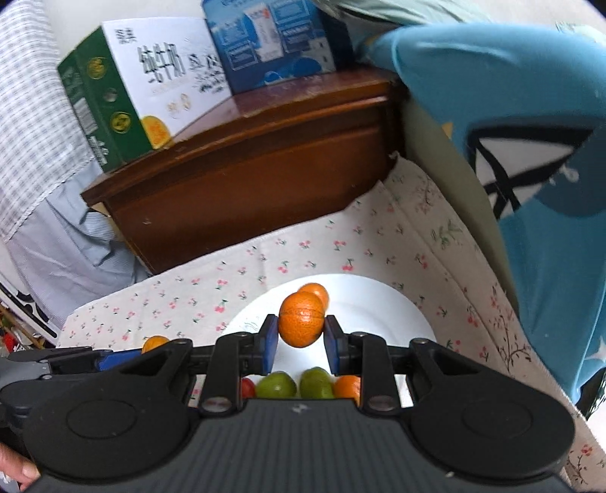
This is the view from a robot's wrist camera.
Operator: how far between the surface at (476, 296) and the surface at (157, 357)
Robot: About 8.5 in.
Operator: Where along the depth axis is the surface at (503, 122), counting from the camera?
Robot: About 4.5 in.
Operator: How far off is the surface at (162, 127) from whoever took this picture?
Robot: About 12.8 in.
